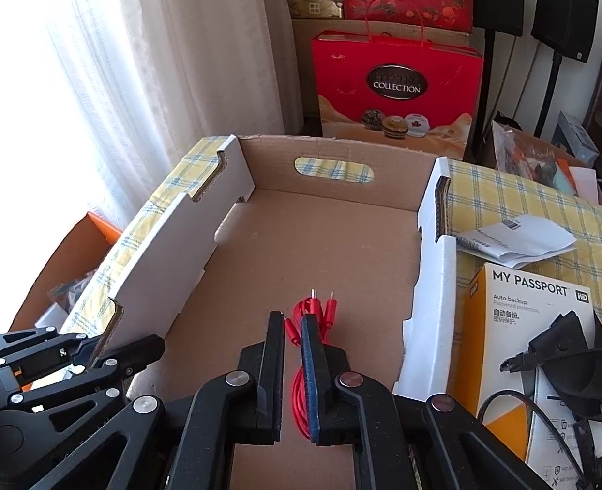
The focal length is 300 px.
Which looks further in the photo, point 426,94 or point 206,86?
point 426,94

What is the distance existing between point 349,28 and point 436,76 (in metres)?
0.211

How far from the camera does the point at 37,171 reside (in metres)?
0.293

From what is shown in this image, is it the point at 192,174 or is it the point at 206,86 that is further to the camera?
the point at 206,86

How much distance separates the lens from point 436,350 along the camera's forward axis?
0.376ft

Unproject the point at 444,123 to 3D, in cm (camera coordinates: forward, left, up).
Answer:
(51.8, -29.3, 24.4)

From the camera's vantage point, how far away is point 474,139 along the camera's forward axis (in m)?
0.764

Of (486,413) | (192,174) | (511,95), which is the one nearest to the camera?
(486,413)

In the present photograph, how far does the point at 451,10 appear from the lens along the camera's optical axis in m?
0.389

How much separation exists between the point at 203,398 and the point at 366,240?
187 mm

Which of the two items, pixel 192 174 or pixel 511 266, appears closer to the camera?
pixel 511 266

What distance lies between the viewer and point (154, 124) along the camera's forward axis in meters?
0.357

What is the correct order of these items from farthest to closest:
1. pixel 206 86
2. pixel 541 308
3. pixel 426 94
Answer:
pixel 426 94 > pixel 206 86 > pixel 541 308

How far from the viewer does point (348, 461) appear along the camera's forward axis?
13.5cm

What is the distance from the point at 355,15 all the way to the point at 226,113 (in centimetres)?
35.5

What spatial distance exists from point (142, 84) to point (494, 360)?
447 millimetres

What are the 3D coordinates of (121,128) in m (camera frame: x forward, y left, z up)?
(0.344, 0.253, 0.166)

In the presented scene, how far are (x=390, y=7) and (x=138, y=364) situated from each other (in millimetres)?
679

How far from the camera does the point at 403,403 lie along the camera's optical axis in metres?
0.073

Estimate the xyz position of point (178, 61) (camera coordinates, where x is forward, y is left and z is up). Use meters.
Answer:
(0.324, 0.163, 0.249)

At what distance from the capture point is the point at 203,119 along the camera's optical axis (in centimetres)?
42.3

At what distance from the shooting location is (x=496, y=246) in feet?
0.584

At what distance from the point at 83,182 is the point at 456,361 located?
1.647ft
